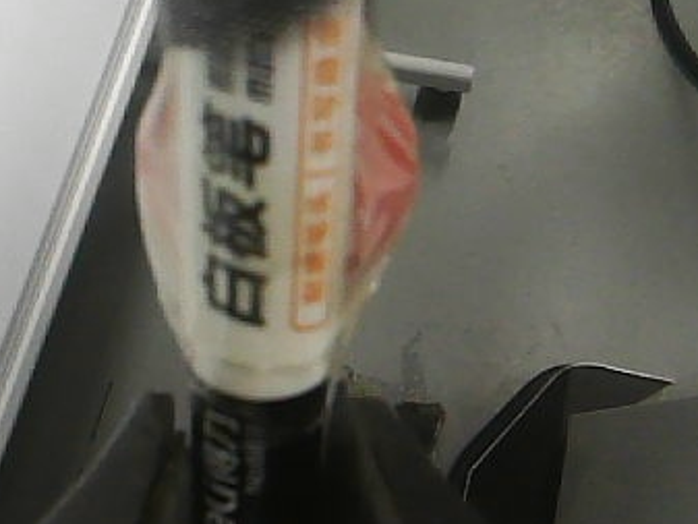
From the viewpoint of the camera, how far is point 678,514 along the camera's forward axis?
0.649 m

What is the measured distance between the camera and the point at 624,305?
1.164 m

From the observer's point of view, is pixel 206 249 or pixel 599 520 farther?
pixel 599 520

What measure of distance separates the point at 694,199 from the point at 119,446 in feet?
3.922

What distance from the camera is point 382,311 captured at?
116.4 centimetres

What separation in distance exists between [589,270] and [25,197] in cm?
86.0

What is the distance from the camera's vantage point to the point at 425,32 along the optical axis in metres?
1.319

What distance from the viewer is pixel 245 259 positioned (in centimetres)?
8.5

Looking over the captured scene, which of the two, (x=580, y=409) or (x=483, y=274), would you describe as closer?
(x=580, y=409)

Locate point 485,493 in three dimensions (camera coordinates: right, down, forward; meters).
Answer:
(0.126, 0.215, 0.963)

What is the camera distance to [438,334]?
1152mm

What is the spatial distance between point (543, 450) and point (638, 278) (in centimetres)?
30.7

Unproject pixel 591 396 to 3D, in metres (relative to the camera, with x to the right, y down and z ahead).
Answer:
(0.226, 0.126, 0.982)

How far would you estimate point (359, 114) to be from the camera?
0.087 metres

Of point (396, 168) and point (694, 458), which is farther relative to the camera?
point (694, 458)

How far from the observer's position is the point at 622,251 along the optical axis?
3.908 feet

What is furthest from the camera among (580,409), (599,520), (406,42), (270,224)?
(406,42)

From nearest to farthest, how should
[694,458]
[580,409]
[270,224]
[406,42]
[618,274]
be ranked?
[270,224] < [694,458] < [580,409] < [618,274] < [406,42]

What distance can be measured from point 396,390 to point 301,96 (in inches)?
41.75

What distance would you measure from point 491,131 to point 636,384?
393mm

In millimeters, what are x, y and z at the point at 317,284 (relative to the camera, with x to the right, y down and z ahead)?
(-3, 2, 89)

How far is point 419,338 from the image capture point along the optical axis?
1150 mm
